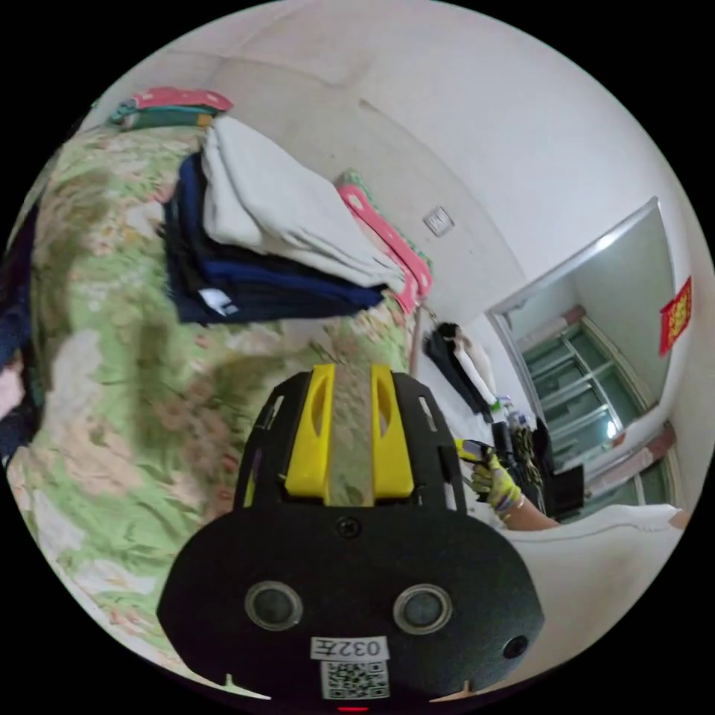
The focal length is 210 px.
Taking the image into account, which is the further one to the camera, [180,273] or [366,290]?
[366,290]

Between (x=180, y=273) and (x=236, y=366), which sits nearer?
(x=180, y=273)

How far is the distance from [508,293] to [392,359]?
29.97 inches

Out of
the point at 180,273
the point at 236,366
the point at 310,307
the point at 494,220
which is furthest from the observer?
the point at 494,220

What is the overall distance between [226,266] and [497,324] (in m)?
1.115

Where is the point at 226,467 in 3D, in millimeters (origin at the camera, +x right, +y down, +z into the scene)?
(-135, 103, 173)

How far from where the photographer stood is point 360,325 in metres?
0.462

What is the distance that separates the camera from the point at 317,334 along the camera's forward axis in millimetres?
353

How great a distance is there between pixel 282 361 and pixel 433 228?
0.841 meters

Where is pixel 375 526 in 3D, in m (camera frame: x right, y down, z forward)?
(0.004, 0.043, 0.046)

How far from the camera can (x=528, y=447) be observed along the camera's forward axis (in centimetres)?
101.2

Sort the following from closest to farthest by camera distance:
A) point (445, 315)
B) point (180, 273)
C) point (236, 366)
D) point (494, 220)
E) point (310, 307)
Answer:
point (180, 273)
point (236, 366)
point (310, 307)
point (494, 220)
point (445, 315)

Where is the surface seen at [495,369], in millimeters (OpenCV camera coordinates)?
(794, 18, 1080)

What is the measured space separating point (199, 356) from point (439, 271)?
0.941 meters

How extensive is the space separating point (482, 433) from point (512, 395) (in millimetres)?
580

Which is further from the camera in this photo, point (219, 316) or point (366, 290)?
point (366, 290)

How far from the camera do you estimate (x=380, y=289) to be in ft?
1.309

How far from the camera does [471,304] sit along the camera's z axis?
2.950ft

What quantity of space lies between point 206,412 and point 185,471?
0.212 ft

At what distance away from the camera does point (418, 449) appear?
74 millimetres

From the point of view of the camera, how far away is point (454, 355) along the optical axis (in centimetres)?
70.7

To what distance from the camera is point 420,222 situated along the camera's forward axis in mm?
736

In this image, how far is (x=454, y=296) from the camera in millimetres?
900
